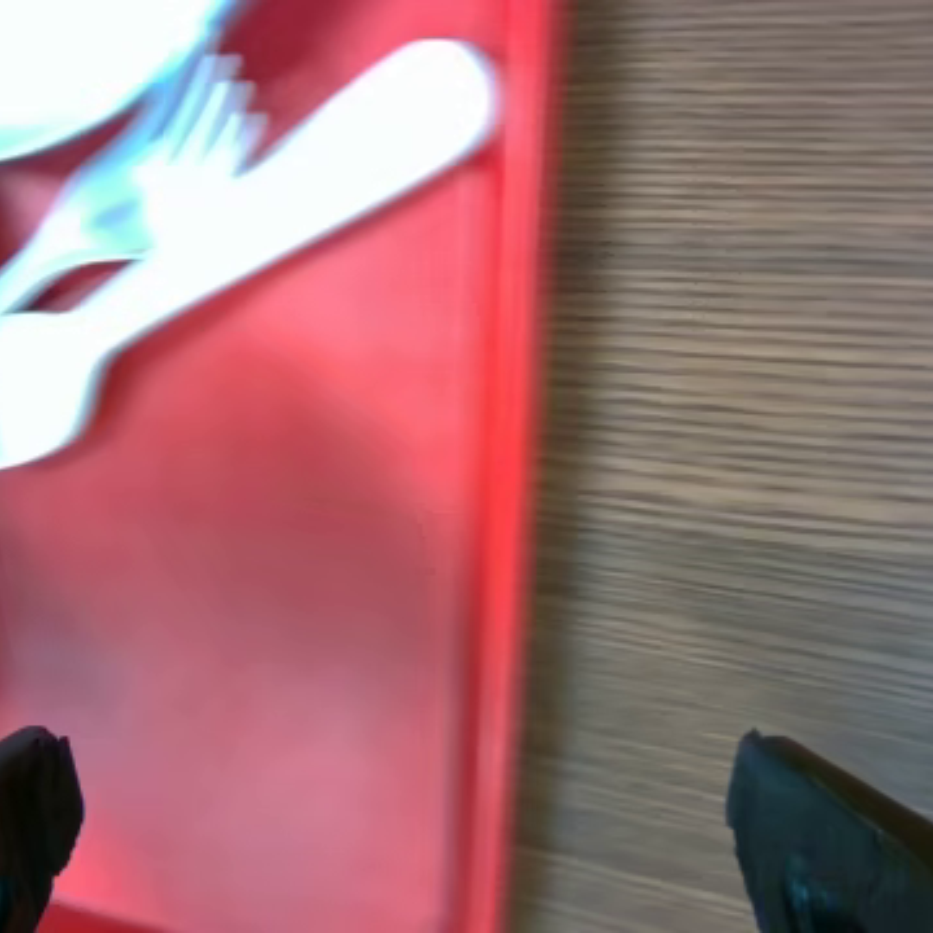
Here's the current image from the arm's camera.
Hey, is the white spoon handle at <408, 117> within 20 centimeters of your fingertips right now? Yes or no?
=> yes
